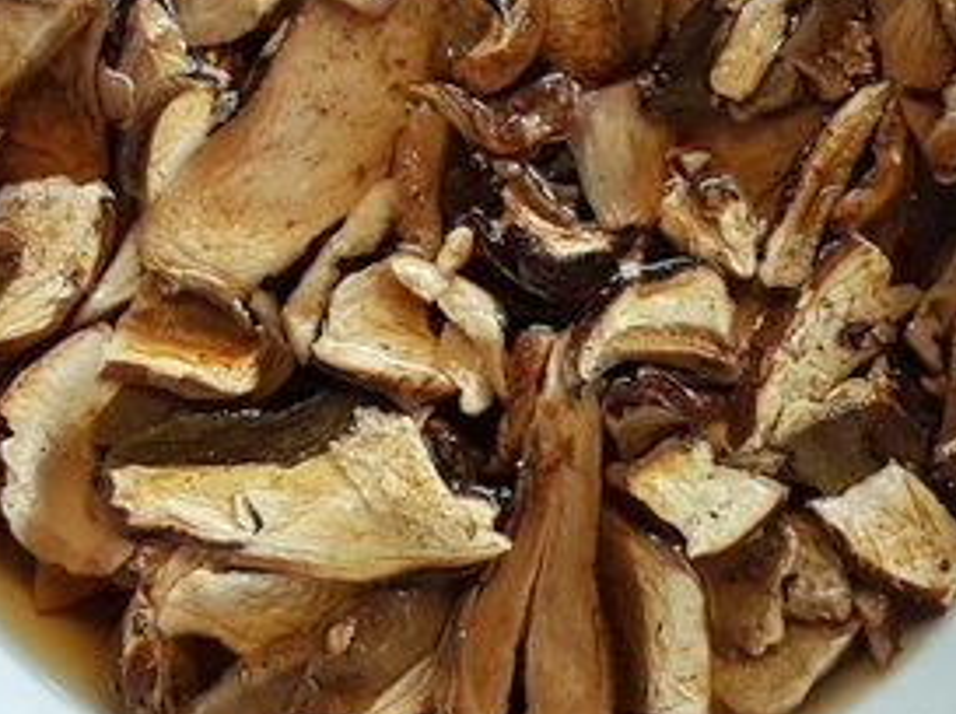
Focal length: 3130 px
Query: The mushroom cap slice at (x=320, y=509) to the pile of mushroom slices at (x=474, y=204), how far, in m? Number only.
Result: 0.040
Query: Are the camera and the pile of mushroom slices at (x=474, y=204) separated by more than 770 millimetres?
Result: no
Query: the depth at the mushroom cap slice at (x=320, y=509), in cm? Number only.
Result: 35.0
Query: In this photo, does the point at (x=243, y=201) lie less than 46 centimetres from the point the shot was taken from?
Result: yes
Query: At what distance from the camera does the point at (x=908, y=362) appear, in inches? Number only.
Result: 14.2
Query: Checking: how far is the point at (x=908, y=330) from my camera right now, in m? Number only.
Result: 0.361
